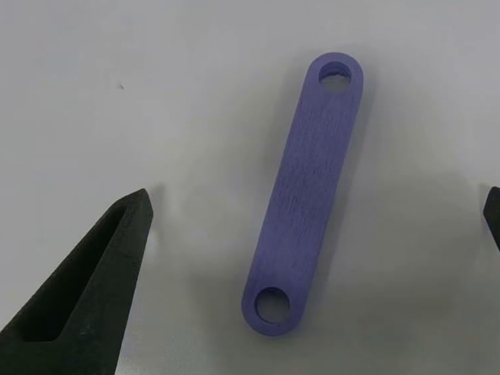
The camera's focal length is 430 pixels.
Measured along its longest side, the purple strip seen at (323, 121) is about 9 centimeters.
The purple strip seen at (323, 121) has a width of 2 centimeters.
